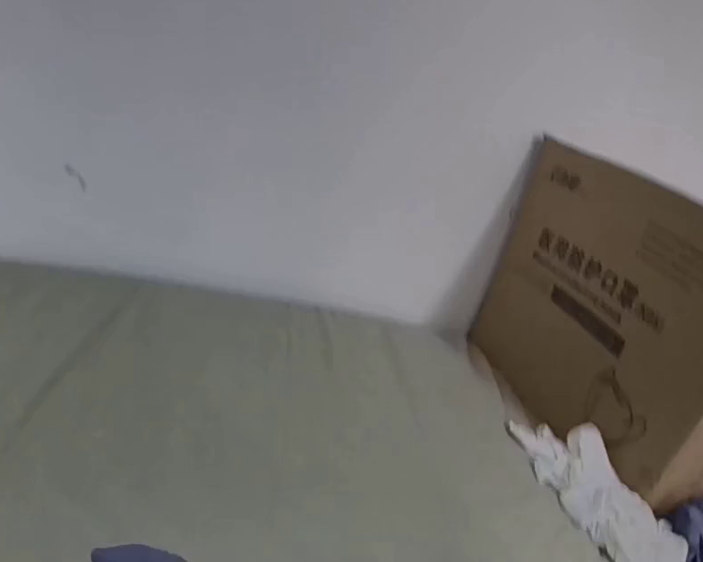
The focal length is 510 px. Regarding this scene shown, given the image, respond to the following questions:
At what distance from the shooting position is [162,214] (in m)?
0.892

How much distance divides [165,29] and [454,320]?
87.8 cm

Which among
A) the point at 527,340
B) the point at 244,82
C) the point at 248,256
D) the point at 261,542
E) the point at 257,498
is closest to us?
the point at 261,542

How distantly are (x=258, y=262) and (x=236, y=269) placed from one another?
4.5 centimetres

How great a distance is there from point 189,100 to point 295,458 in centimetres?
62.4

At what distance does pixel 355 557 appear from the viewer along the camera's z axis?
471 millimetres

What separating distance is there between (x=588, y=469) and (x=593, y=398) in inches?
6.07

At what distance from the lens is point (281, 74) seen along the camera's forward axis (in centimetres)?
87.9

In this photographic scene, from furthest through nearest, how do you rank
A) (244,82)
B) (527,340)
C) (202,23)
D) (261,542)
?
(527,340) → (244,82) → (202,23) → (261,542)

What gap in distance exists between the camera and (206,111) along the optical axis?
854mm

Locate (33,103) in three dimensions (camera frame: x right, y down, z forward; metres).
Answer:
(-0.510, -0.334, 0.729)

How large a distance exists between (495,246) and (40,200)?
974 mm

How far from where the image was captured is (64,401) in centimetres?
50.3

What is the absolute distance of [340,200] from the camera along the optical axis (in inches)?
39.86

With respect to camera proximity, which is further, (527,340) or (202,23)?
(527,340)

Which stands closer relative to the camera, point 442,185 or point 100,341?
point 100,341

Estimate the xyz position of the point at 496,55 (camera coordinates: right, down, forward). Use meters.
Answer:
(0.331, -0.462, 1.011)

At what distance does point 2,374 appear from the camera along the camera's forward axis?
495mm

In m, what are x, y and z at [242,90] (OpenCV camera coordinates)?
(-0.171, -0.341, 0.865)

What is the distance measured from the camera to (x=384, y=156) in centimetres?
101.0

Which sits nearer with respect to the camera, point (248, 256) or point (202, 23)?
point (202, 23)

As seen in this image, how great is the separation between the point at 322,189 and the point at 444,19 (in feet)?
1.401

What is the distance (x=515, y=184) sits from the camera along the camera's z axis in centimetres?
115.0
